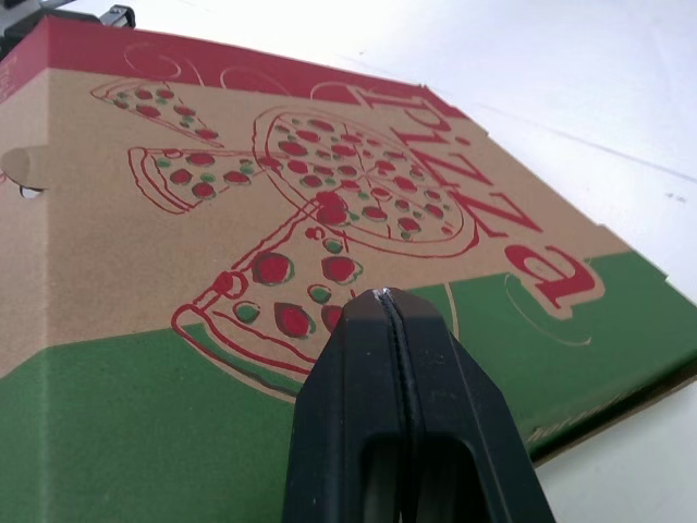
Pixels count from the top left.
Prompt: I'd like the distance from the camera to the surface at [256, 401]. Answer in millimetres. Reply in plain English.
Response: The distance between the lens and the surface at [256, 401] is 87 mm.

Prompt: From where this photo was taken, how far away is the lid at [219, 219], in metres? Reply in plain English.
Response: Seen from the camera, the lid at [219, 219] lies at a depth of 0.12 m.

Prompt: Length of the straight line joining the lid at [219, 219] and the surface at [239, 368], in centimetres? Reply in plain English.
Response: Straight-line distance, the lid at [219, 219] to the surface at [239, 368]: 5 cm.

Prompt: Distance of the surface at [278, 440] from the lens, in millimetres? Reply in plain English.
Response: The camera sees the surface at [278, 440] at a depth of 83 mm.

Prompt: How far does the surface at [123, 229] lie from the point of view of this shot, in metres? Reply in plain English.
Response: In this image, the depth of the surface at [123, 229] is roughly 0.11 m.

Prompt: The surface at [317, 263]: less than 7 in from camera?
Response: Yes.

